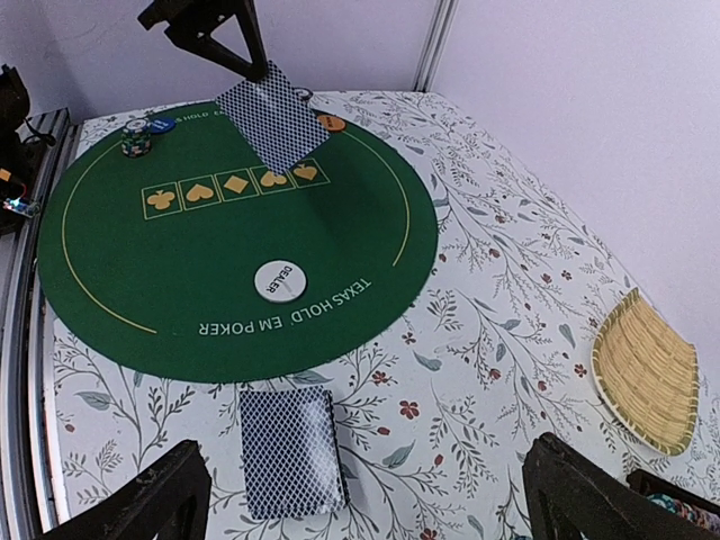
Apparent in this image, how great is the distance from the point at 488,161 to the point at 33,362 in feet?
2.186

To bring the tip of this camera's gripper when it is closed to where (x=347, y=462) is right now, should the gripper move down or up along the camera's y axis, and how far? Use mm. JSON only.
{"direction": "down", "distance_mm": 90}

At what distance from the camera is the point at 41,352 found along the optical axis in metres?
0.254

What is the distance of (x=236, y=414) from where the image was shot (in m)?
0.261

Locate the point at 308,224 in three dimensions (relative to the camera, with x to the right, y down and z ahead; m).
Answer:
(-0.056, -0.046, 0.406)

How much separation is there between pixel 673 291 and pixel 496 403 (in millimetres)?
357

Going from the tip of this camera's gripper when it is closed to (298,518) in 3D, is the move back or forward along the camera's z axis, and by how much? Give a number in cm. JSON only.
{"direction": "forward", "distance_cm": 12.7}

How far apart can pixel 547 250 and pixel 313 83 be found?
539 mm

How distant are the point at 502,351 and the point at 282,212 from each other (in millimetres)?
270

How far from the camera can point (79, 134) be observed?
18.24 inches

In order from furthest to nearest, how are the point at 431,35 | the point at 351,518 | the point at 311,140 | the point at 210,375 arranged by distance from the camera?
the point at 431,35 → the point at 311,140 → the point at 210,375 → the point at 351,518

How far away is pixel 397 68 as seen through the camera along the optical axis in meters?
0.753

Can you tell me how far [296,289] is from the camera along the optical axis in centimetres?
34.3

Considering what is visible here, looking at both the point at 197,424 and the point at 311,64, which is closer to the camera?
the point at 197,424

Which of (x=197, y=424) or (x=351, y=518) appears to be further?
(x=197, y=424)

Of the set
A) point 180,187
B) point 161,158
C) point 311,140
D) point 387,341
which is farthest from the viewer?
point 161,158

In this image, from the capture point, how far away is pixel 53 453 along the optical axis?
19.9 cm

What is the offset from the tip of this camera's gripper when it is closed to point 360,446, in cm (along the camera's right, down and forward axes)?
(-0.2, 8.0, 17.2)

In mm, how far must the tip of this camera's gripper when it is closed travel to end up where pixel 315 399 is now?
171

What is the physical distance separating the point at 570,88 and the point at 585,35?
0.092 metres

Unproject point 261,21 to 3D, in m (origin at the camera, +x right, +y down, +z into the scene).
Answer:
(-0.176, -0.431, 0.563)

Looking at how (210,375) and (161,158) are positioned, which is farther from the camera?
(161,158)

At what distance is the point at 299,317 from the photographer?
1.073 feet

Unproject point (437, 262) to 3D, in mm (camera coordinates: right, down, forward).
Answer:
(82, -5, 411)

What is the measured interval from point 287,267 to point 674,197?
508 mm

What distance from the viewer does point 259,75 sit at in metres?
0.279

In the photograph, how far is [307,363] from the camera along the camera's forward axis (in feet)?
0.987
